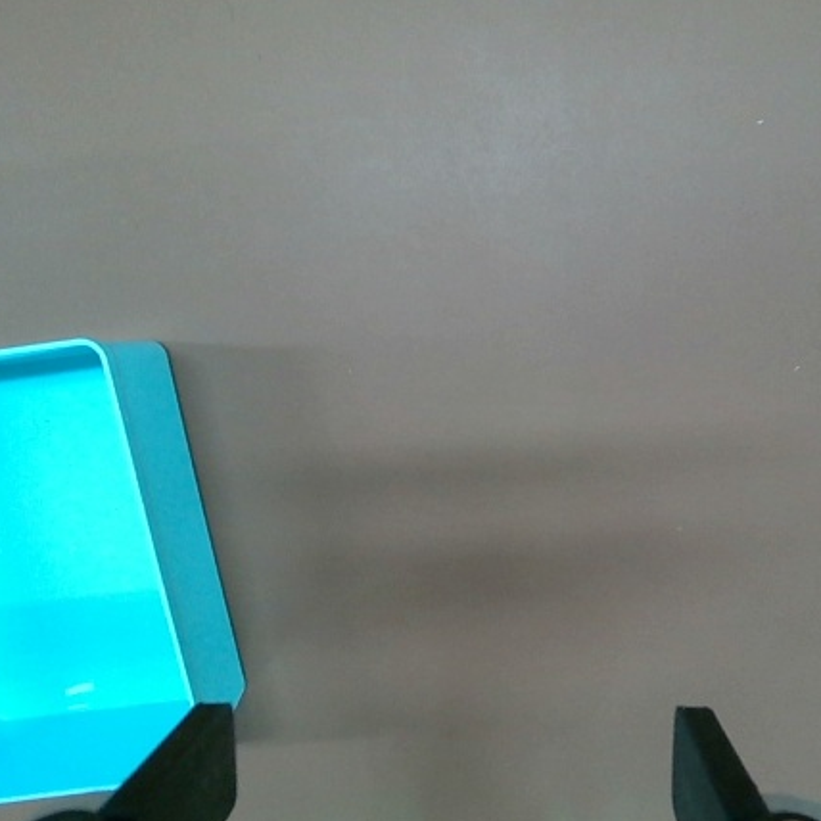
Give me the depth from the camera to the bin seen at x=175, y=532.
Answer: 21.1 inches.
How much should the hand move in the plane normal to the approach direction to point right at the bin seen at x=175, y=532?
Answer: Left: 9.0 inches, down: 1.4 inches.
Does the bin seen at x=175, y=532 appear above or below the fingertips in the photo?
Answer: Above.
